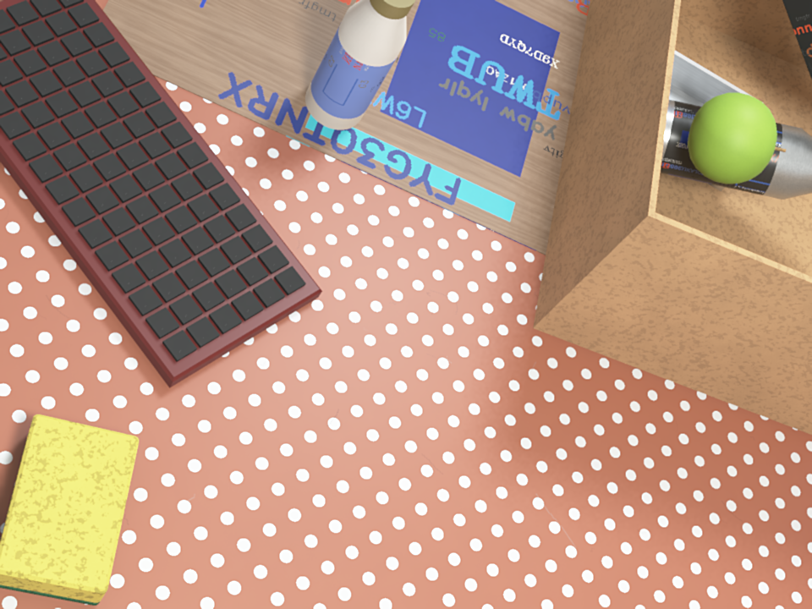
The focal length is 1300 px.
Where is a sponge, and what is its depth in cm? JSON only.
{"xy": [66, 511], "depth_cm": 75.3}
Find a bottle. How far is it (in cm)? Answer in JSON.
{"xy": [358, 62], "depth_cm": 91.5}
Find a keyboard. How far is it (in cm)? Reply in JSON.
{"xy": [136, 190], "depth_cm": 88.1}
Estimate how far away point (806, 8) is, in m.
0.961
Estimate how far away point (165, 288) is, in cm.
85.6
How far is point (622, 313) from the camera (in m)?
0.927
